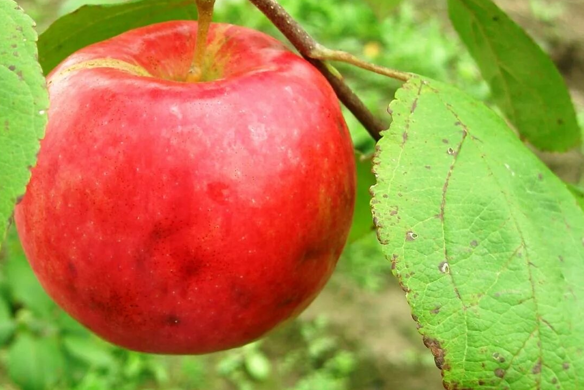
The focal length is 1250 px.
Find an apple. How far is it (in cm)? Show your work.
Position in the image: (187, 189)
Opposite edges: (58, 303), (319, 72)
Span in pixels = sqrt((319 - 58)**2 + (303 - 72)**2) = 349 px
Actual span ~ 7.2 cm
Depth = focal length * actual span / span in pixels = 1250 * 7.2 / 349 = 25.8 cm
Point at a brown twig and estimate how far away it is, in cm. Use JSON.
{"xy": [299, 41], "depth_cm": 27.9}
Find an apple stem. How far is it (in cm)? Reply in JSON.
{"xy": [203, 27], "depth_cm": 27.9}
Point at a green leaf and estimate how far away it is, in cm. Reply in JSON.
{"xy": [491, 266], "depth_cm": 24.4}
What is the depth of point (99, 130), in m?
0.26
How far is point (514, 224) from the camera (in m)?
0.25
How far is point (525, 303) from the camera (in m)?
0.24
